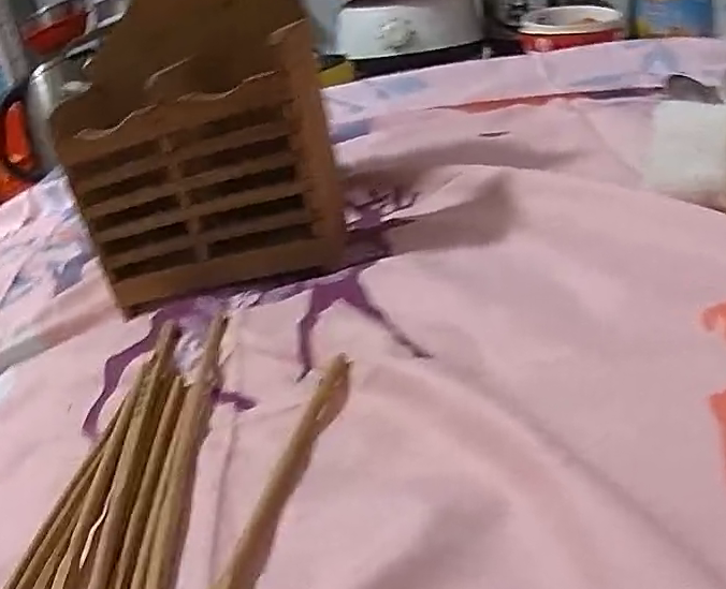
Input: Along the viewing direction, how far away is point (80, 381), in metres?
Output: 0.331 metres from the camera.
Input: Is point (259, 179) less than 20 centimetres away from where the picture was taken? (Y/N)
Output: N.
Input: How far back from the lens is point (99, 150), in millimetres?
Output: Close to 345 millimetres.
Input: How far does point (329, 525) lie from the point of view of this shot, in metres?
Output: About 0.202 metres.
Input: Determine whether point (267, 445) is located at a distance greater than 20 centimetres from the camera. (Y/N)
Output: Y.
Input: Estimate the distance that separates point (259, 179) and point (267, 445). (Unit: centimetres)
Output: approx 16.0 centimetres
